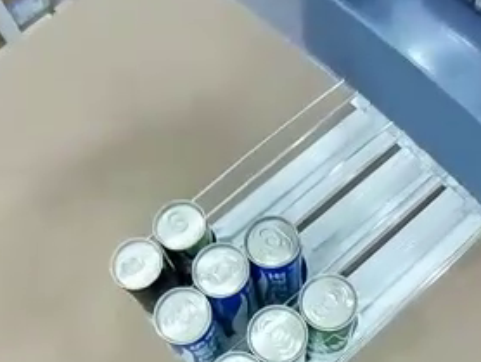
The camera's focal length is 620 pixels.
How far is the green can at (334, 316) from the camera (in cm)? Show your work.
Actual span ≈ 4.6 cm
Opposite edges: (303, 316), (357, 316)
Span in pixels = 357 - 303 = 54 px
Distance = focal length · actual span / span in pixels = 620 · 4.6 / 54 = 52.8 cm
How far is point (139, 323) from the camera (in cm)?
69.1
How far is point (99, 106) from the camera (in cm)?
80.8
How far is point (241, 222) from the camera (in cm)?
71.7
